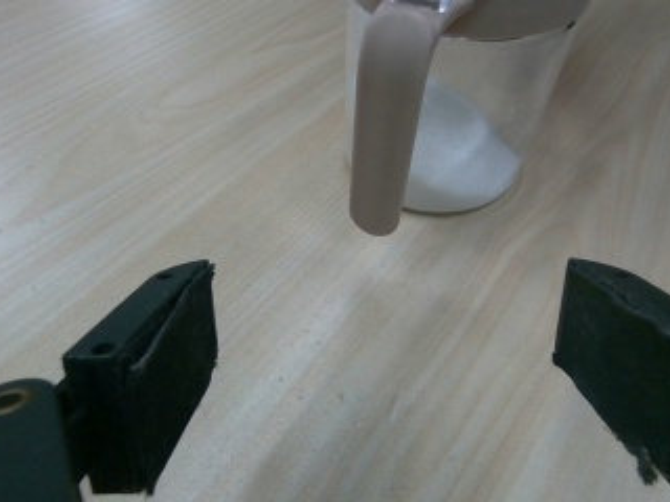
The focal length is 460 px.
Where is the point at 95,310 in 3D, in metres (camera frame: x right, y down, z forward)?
(-0.084, 0.021, 0.162)

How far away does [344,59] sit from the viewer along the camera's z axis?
10.47 inches

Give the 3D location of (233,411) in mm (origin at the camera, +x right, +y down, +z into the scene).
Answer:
(-31, 49, 140)

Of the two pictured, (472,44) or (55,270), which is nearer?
(472,44)

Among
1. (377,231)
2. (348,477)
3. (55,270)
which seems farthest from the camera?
(55,270)

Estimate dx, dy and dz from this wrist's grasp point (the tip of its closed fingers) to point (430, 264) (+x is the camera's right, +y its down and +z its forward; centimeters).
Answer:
(2.3, -0.2, 6.0)

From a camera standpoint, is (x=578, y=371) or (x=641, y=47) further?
(x=641, y=47)

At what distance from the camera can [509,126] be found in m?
0.160

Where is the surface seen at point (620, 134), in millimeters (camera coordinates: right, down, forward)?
(143, -58, 221)

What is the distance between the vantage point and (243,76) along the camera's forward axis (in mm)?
255

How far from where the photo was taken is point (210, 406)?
141mm

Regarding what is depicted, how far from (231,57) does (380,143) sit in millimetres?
181

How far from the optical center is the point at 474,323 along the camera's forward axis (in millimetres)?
157

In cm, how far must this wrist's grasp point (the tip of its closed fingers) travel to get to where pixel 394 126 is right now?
4.1

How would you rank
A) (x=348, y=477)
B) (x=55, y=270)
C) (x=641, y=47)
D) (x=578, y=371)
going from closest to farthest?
1. (x=578, y=371)
2. (x=348, y=477)
3. (x=55, y=270)
4. (x=641, y=47)

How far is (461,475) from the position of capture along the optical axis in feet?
0.418

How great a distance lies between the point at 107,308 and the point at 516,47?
15.8 cm

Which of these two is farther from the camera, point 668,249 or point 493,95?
point 668,249

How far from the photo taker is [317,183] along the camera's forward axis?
0.201 m

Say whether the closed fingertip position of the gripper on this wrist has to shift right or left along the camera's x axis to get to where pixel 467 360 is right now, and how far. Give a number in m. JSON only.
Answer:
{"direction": "right", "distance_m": 0.030}

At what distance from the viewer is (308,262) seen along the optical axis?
6.89 inches

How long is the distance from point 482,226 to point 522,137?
38 mm

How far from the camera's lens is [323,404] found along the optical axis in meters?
0.141

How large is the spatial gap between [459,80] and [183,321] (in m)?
0.110

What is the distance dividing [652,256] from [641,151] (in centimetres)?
6.8

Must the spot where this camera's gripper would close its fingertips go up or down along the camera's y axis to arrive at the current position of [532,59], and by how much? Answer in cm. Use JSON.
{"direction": "up", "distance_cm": 6.7}

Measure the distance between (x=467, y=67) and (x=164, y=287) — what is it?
108 mm
